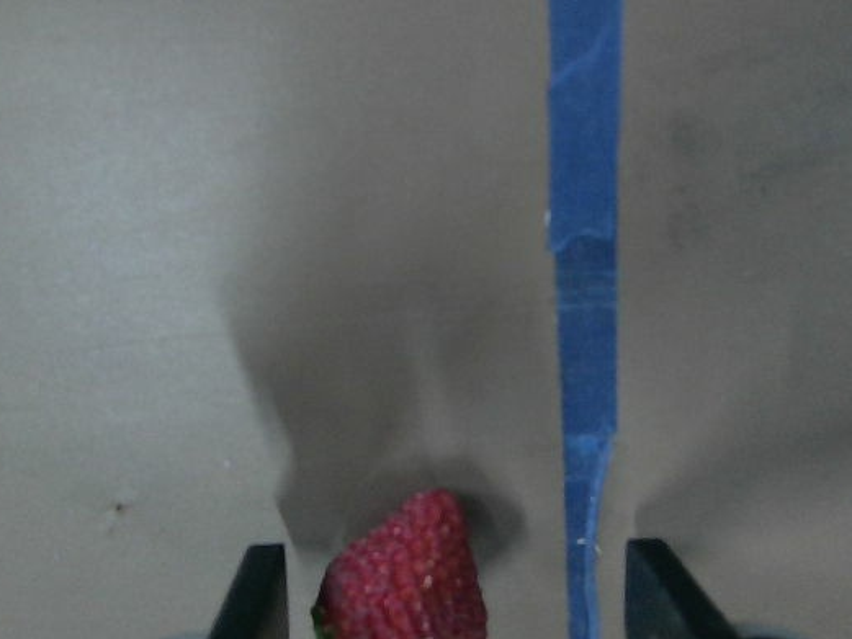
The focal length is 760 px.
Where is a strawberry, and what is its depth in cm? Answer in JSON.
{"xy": [399, 610], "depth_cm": 13.0}
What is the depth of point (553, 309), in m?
0.128
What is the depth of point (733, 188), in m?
0.116
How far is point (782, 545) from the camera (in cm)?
15.2
